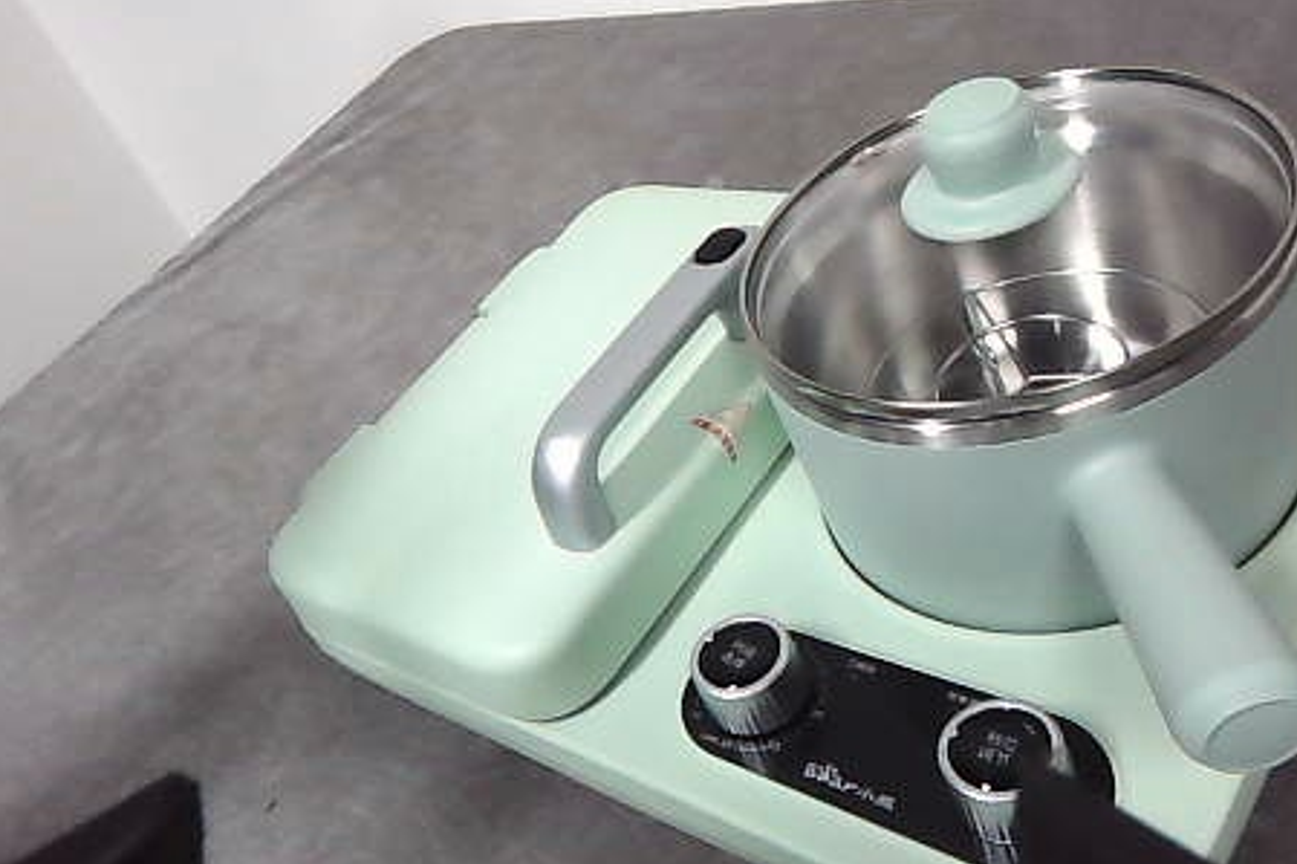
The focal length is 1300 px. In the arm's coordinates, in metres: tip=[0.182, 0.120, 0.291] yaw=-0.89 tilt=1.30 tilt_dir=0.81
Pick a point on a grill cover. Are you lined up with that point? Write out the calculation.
Grill cover: at (501, 504)
Spot straight below the gripper: below the image
Error right in the image ≈ -0.114 m
Error up in the image ≈ 0.290 m
Image right, in the arm's axes = (cos(yaw), sin(yaw)) = (cos(-0.89), sin(-0.89)) = (0.629, -0.777)
Image up, in the arm's axes = (-sin(yaw), cos(yaw)) = (0.777, 0.629)
Move = error right × image right + error up × image up = -0.114 × (0.629, -0.777) + 0.290 × (0.777, 0.629) = (0.154, 0.271) m
Goal = tip + move = (0.182, 0.120) + (0.154, 0.271) = (0.336, 0.391) m
Length of the move = √(0.154² + 0.271²) = 0.312 m
Lined up (within 0.02 m)? 0.312 ≥ 0.02, so no
